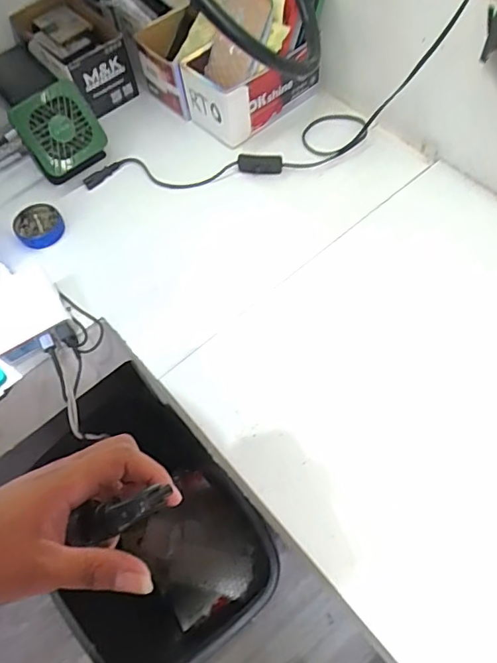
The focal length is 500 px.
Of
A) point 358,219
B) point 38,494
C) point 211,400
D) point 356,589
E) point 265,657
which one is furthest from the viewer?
point 265,657

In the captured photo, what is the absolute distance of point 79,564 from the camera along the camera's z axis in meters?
0.29

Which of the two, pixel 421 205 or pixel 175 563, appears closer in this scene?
pixel 421 205

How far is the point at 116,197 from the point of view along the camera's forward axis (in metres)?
0.73

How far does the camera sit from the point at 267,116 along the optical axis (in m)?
0.71

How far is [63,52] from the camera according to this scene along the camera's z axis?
0.65 meters

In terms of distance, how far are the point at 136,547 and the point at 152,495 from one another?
3.050ft

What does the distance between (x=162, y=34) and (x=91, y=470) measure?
2.255 feet

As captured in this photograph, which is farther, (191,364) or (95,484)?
(191,364)

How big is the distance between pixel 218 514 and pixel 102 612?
1.026 ft

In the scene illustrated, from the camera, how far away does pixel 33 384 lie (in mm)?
582

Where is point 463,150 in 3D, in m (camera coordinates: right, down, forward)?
(0.279, -0.235, 0.647)

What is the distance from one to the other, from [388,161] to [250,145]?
0.641 feet

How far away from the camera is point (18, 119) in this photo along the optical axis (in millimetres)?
623

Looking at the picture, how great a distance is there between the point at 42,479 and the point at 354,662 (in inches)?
40.85

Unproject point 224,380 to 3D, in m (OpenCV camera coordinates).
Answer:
(-0.026, 0.054, 0.553)

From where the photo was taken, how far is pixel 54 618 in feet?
3.78

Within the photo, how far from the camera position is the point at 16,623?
44.93 inches

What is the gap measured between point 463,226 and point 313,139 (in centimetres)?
23.9

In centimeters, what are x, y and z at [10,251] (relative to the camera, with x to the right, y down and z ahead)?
(-31.1, -10.4, 65.0)

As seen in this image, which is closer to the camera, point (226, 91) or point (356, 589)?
point (356, 589)

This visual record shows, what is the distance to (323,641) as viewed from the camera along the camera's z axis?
3.567 feet

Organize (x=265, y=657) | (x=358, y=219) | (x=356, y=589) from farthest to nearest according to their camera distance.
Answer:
(x=265, y=657) → (x=358, y=219) → (x=356, y=589)
